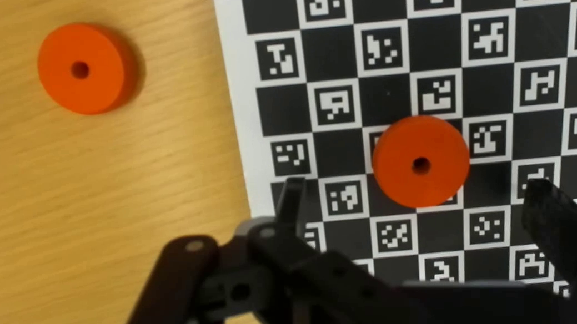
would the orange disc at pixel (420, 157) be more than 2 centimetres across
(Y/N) Y
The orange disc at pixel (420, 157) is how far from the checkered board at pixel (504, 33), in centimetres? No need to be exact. ~6 centimetres
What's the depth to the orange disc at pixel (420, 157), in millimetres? ~158 millimetres
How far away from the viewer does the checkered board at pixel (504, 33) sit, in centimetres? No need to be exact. ~15 centimetres
